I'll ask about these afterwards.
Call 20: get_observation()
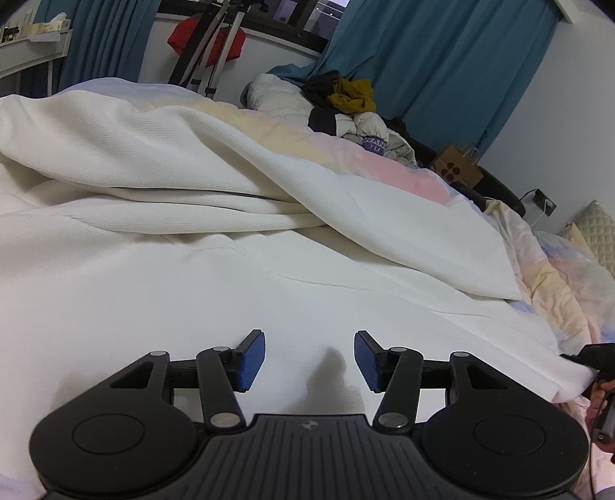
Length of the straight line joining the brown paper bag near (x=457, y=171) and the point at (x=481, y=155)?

53.0 centimeters.

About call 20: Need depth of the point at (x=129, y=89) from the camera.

38.2 centimeters.

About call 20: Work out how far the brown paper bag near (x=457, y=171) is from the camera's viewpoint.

155.5 centimeters.

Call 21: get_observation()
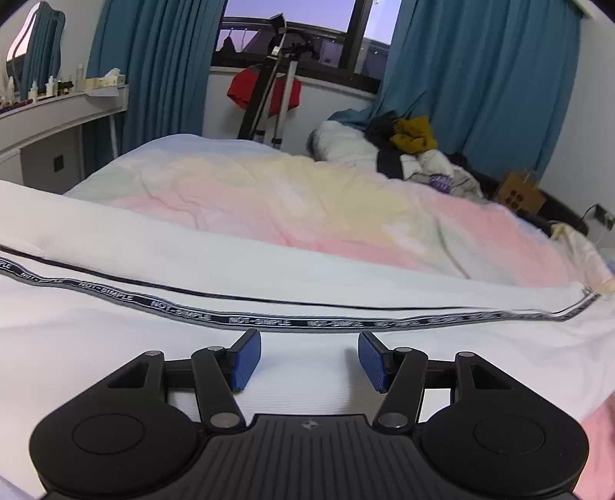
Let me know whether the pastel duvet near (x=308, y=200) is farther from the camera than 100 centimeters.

No.

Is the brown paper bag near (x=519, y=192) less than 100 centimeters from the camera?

No.

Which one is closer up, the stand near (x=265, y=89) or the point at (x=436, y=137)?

The stand near (x=265, y=89).

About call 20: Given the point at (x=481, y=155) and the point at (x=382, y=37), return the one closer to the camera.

The point at (x=382, y=37).

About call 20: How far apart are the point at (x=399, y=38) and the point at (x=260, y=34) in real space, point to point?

77.2 centimeters.

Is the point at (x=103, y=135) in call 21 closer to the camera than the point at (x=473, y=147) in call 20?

Yes.

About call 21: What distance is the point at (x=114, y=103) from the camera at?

108.8 centimeters.

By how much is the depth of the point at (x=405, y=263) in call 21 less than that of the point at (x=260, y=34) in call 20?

75.5 centimeters.

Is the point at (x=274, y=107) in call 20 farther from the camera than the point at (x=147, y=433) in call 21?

Yes.

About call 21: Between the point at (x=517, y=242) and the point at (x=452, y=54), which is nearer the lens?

The point at (x=517, y=242).

